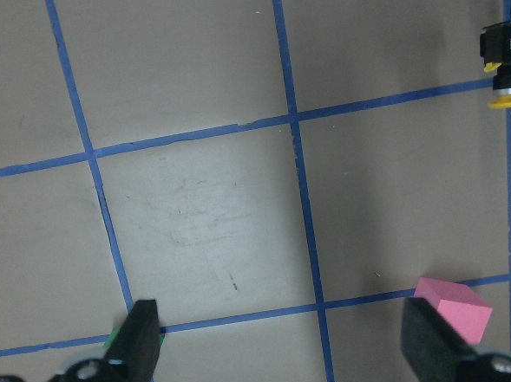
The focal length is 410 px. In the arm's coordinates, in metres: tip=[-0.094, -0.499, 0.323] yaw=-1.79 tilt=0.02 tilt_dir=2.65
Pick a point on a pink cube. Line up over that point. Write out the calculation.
Pink cube: pixel (456, 302)
Going straight down, the gripper lands at: (268, 177)
Offset right in the picture ≈ 0.203 m
Offset up in the picture ≈ -0.131 m
Picture right, in the arm's axes = (cos(yaw), sin(yaw)) = (cos(-1.79), sin(-1.79)) = (-0.217, -0.976)
Picture up, in the arm's axes = (-sin(yaw), cos(yaw)) = (0.976, -0.217)
Move = offset right × picture right + offset up × picture up = 0.203 × (-0.217, -0.976) + (-0.131) × (0.976, -0.217) = (-0.172, -0.170) m
Goal = tip + move = (-0.094, -0.499) + (-0.172, -0.170) = (-0.266, -0.669) m
Distance to move = √((-0.172)² + (-0.170)²) = 0.242 m
Lined up before the move (within 0.02 m)? 0.242 ≥ 0.02, so no
